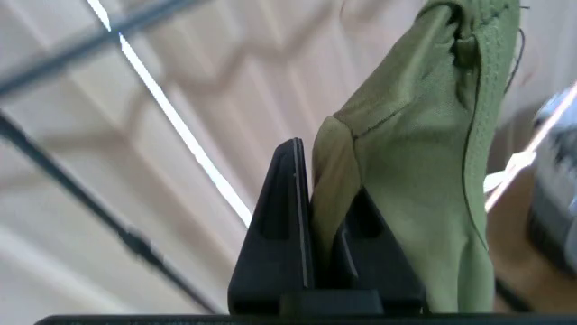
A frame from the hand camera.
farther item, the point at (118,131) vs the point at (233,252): the point at (233,252)
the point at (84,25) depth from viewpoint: 442 mm
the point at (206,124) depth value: 571 mm
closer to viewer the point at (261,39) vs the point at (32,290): the point at (261,39)
